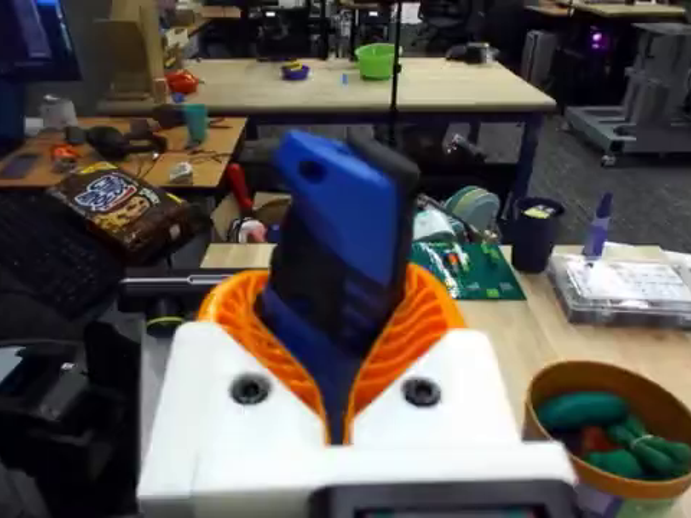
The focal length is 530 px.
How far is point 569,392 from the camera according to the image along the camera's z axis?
526mm

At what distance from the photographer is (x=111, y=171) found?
0.996 metres

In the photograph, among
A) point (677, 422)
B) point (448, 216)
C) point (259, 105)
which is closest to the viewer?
point (677, 422)

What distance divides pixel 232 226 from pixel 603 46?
4.683 meters

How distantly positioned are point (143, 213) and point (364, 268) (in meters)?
0.803

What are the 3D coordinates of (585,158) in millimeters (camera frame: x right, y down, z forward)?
(1686, -708, 3794)

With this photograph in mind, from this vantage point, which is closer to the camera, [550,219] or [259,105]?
[550,219]

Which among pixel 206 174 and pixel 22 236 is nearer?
pixel 22 236

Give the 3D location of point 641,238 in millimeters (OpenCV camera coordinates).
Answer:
(1506, -108, 2762)

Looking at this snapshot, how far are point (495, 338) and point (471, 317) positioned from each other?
5.2 centimetres

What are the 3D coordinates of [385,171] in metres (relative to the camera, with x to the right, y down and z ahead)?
(0.011, -0.025, 0.152)

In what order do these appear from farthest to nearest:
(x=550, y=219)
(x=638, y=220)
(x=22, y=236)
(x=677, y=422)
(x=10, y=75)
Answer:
(x=638, y=220)
(x=10, y=75)
(x=22, y=236)
(x=550, y=219)
(x=677, y=422)

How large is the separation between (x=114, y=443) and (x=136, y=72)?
2246 millimetres

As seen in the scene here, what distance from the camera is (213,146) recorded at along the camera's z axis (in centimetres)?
167.0

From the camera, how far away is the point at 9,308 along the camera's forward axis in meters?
2.151

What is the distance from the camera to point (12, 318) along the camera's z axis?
6.873 ft

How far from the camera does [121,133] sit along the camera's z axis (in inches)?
68.99

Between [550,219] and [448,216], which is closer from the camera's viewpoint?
[550,219]

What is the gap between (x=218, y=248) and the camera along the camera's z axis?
899 millimetres

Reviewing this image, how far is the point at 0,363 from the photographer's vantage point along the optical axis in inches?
14.41

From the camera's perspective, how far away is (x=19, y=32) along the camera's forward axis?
62.55 inches

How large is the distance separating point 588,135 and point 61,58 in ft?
12.068

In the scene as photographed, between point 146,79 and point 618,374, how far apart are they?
88.83 inches
